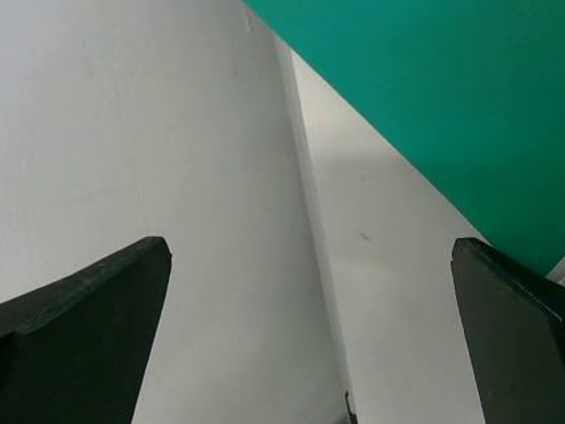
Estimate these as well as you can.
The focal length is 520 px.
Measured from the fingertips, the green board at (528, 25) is 82 mm away.
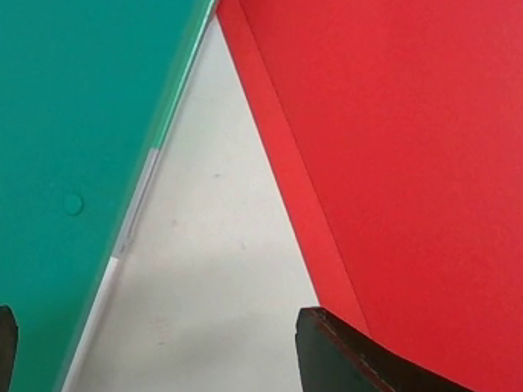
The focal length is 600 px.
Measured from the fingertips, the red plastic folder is 142 mm away.
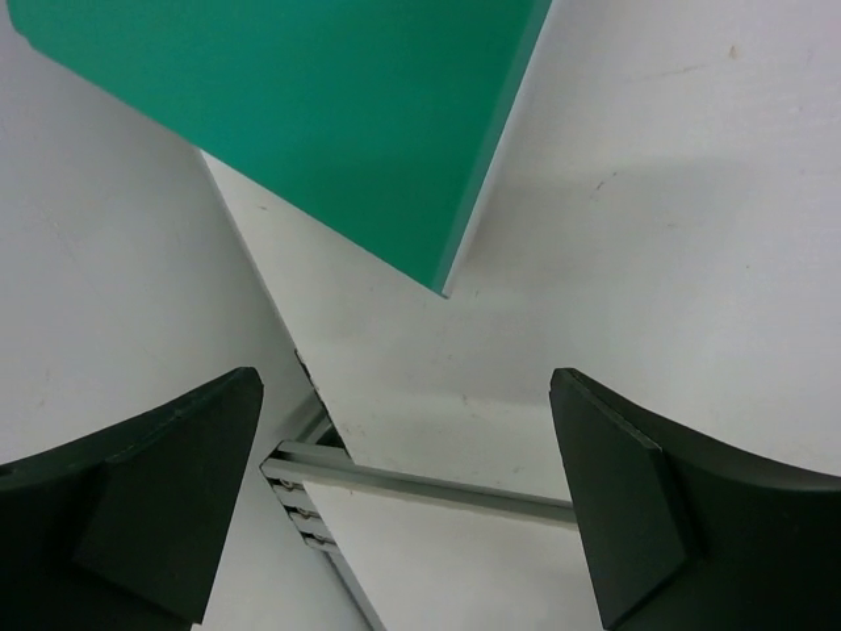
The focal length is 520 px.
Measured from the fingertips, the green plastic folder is 87 mm away.
